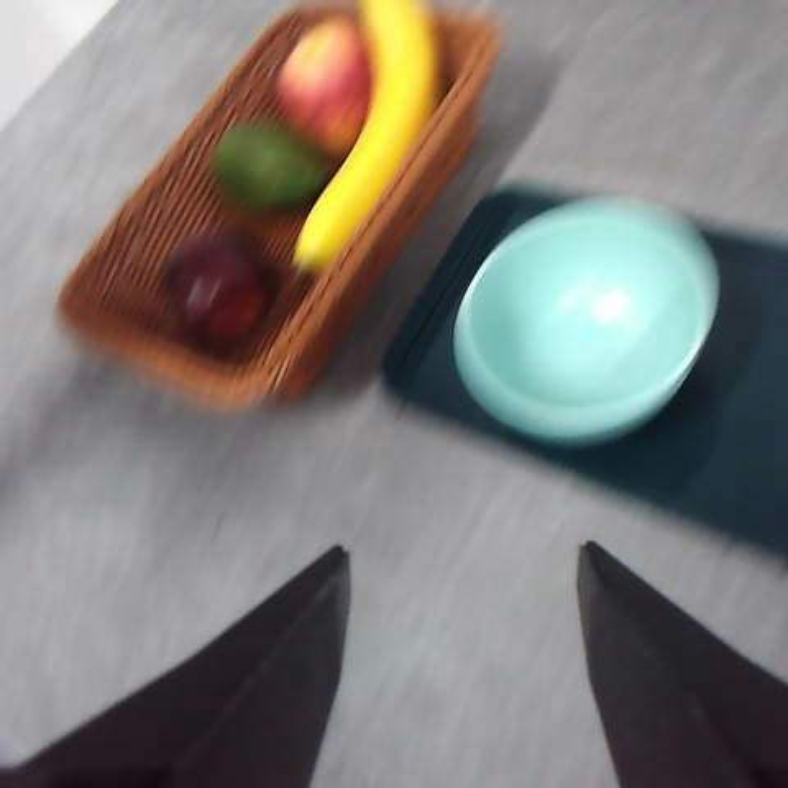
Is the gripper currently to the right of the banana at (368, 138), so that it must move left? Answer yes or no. yes
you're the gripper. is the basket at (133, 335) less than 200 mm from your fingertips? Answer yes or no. no
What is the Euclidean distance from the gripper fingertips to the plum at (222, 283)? about 362 mm
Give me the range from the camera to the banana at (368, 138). about 462 mm
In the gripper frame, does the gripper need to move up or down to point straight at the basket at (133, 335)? down
